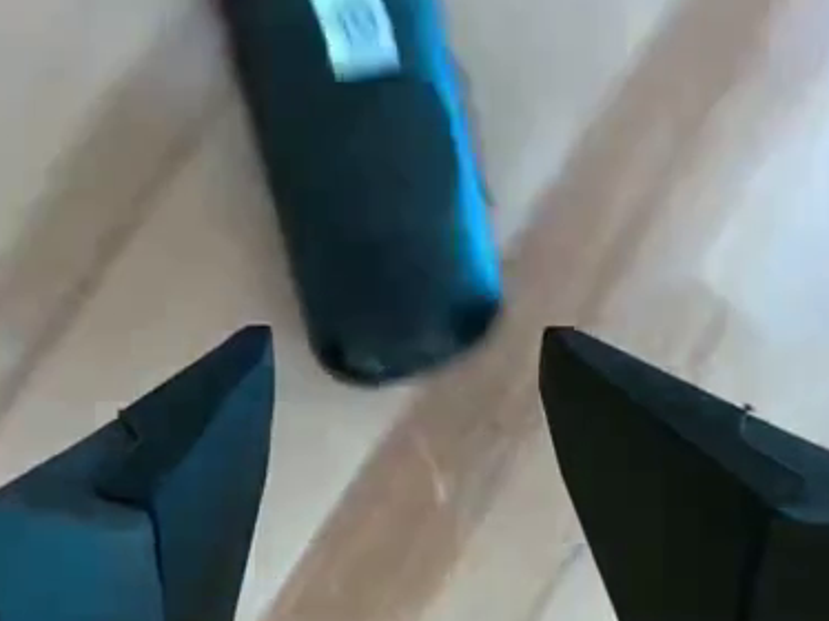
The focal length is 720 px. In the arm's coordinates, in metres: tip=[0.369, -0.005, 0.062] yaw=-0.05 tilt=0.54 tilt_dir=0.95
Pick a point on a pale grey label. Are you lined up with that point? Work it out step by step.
Pale grey label: at (366, 63)
Spot straight below the gripper: (354, 352)
Error right in the picture ≈ -0.003 m
Error up in the picture ≈ 0.052 m
Picture right, in the arm's axes = (cos(yaw), sin(yaw)) = (cos(-0.05), sin(-0.05)) = (0.999, -0.050)
Picture up, in the arm's axes = (-sin(yaw), cos(yaw)) = (0.050, 0.999)
Move = error right × picture right + error up × picture up = -0.003 × (0.999, -0.050) + 0.052 × (0.050, 0.999) = (0.000, 0.052) m
Goal = tip + move = (0.369, -0.005) + (0.000, 0.052) = (0.369, 0.047) m
Length of the move = √(0.000² + 0.052²) = 0.052 m
Lined up (within 0.02 m)? 0.052 ≥ 0.02, so no
